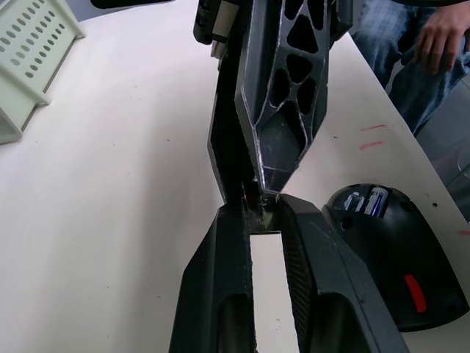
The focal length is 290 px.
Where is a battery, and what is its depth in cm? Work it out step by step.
Location: (376, 204)
Opposite edges: (368, 198), (385, 204)
Span in pixels = √((385 − 368)² + (204 − 198)²) = 18 px
True span ≈ 1.2 cm
Depth = focal length × true span ÷ span in pixels = 290 × 1.2 ÷ 18 = 19.3 cm
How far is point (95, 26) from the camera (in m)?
0.555
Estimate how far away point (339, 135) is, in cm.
26.6
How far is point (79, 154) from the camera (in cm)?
33.4
